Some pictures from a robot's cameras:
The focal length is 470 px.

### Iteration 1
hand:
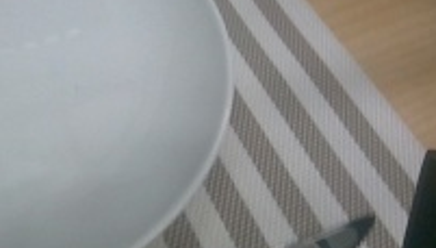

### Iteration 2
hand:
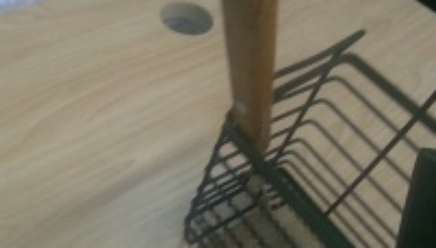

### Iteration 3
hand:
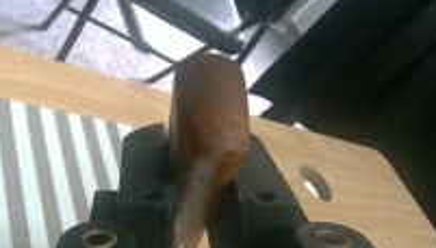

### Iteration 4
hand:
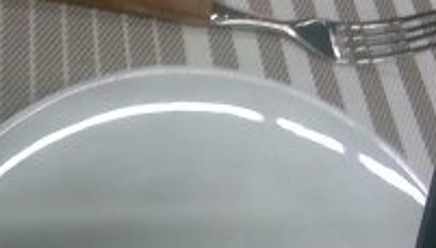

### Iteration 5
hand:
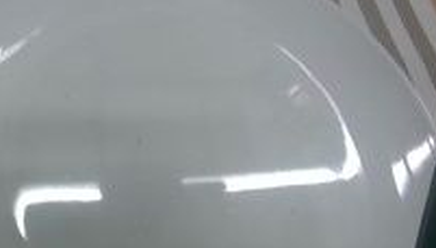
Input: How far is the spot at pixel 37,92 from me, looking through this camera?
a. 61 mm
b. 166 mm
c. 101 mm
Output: b. 166 mm
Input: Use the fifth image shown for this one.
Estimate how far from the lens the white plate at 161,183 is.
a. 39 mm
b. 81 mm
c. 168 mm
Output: c. 168 mm
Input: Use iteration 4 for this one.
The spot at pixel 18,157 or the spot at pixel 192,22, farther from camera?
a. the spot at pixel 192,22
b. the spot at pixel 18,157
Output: a. the spot at pixel 192,22
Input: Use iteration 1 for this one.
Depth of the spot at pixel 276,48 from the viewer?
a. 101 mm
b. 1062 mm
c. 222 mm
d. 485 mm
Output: c. 222 mm
